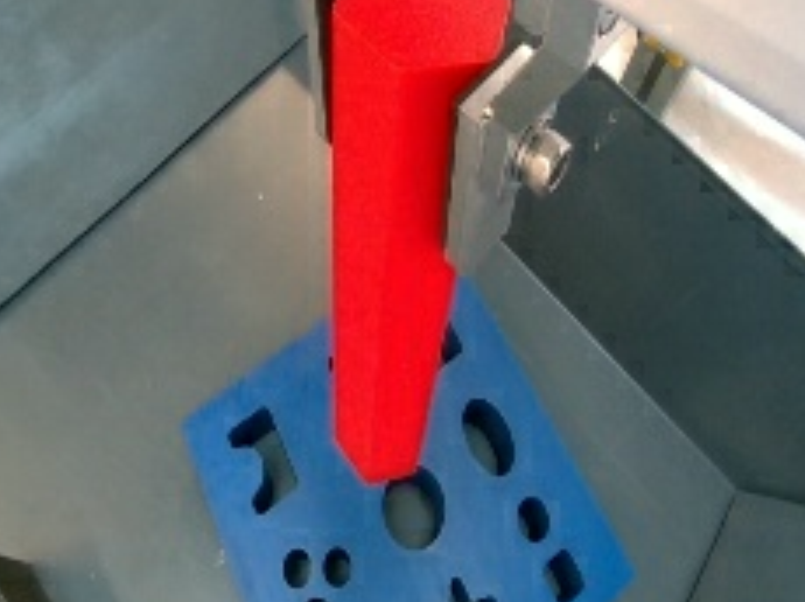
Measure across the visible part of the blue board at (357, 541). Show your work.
True size: about 23.5 cm
Opposite edges: (239, 585), (571, 463)
Size in pixels = sqrt((571 - 239)^2 + (585 - 463)^2) = 354 px
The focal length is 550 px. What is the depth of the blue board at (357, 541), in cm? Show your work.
Distance = focal length * true size / size in pixels = 550 * 23.5 / 354 = 36.5 cm
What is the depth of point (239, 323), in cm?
46.5
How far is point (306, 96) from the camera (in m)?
0.551
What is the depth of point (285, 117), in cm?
54.1
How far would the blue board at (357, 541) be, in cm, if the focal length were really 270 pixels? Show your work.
Distance = focal length * true size / size in pixels = 270 * 23.5 / 354 = 17.9 cm
